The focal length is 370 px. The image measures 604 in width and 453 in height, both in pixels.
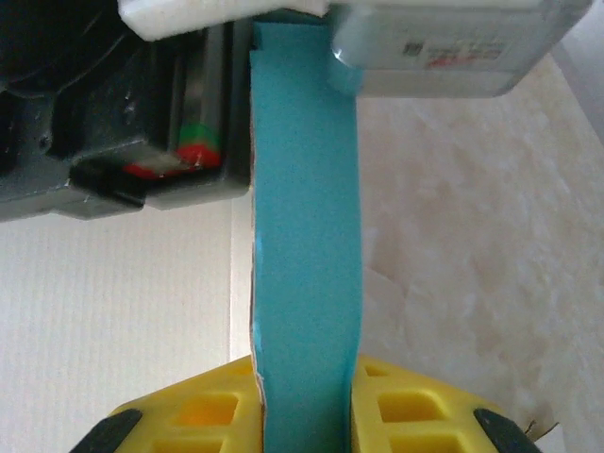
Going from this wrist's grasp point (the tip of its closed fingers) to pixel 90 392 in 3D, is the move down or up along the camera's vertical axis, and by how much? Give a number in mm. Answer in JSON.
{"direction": "down", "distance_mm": 40}

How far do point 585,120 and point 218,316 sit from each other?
35.3 centimetres

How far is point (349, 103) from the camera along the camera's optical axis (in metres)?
0.067

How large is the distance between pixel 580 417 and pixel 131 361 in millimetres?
312

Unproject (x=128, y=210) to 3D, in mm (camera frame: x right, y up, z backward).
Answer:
(-37, 4, -80)

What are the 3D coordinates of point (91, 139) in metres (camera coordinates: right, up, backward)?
(-0.039, 0.017, -0.068)

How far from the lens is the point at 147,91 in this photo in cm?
6.4

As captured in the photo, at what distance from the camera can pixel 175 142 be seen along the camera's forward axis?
67 millimetres

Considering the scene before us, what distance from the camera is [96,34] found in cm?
6.6

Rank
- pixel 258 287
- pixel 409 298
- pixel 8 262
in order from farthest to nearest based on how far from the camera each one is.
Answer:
pixel 409 298
pixel 8 262
pixel 258 287

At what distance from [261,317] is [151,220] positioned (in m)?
0.150

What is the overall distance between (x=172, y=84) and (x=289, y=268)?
4.0cm

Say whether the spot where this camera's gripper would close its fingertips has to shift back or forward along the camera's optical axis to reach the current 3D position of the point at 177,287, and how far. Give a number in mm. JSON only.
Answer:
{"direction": "forward", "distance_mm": 98}

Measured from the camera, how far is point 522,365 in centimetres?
26.0

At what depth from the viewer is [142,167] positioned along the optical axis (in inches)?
2.79

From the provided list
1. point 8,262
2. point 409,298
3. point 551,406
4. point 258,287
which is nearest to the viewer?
point 258,287

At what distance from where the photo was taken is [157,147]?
0.064m

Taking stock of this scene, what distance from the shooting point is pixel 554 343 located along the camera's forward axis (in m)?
0.274

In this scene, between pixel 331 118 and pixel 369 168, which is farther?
pixel 369 168

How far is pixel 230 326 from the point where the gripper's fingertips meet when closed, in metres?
0.112

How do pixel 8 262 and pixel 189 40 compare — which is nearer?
pixel 189 40

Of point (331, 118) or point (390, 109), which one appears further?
point (390, 109)

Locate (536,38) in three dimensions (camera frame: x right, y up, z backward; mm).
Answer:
(35, 28, -54)

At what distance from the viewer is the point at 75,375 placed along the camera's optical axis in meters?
0.171

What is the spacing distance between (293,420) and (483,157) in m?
0.269

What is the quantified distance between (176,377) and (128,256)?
0.065m

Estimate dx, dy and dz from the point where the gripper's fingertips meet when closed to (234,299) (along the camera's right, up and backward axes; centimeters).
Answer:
(-3.7, -0.2, -10.7)
